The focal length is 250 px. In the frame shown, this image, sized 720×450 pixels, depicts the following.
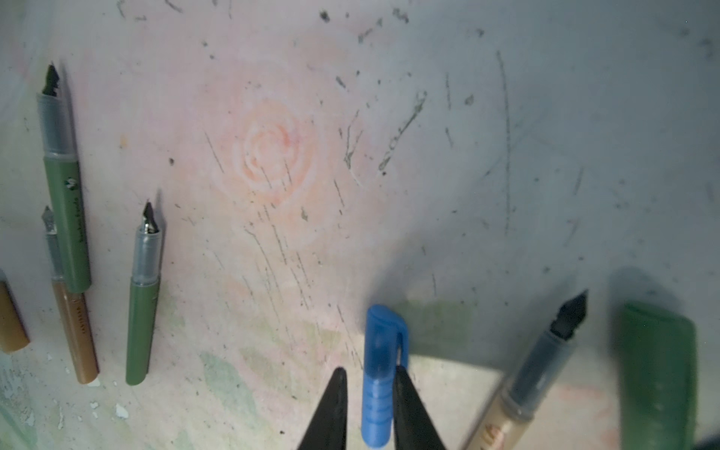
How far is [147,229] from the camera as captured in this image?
12.7 cm

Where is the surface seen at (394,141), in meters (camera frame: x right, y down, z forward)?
(0.011, -0.030, 0.089)

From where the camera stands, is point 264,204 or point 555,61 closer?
point 555,61

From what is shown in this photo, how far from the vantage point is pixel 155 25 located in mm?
110

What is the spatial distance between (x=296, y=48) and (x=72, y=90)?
0.444 ft

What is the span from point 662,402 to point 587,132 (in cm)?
7.6

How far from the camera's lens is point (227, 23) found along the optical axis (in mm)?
99

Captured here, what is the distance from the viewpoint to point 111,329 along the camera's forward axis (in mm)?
173

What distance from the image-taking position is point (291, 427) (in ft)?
0.455

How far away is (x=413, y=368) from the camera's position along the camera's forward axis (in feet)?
0.350

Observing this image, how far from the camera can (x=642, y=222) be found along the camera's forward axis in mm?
73

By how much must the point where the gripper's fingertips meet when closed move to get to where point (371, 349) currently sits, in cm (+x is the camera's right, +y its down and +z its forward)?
(0.2, -0.8, 0.3)

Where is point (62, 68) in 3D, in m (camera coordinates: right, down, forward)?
(-0.157, -0.080, 0.132)

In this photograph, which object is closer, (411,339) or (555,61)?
(555,61)

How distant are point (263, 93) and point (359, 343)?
4.16 inches

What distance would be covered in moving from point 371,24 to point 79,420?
360 mm

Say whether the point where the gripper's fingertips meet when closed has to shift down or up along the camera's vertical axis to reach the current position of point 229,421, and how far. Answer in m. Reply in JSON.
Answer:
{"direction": "down", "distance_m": 0.057}

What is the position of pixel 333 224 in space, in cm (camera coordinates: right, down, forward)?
(-1.2, -0.3, 10.4)

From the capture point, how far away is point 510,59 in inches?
2.92

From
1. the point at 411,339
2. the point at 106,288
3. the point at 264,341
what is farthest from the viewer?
the point at 106,288

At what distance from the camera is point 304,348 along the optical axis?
12.3cm

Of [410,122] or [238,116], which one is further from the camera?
[238,116]

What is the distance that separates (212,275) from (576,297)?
0.155 metres

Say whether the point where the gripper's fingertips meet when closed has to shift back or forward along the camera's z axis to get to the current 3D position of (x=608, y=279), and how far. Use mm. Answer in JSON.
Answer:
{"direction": "back", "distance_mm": 17}

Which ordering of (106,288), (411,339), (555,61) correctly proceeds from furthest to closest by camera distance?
(106,288) → (411,339) → (555,61)

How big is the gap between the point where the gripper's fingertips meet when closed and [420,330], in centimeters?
2.7
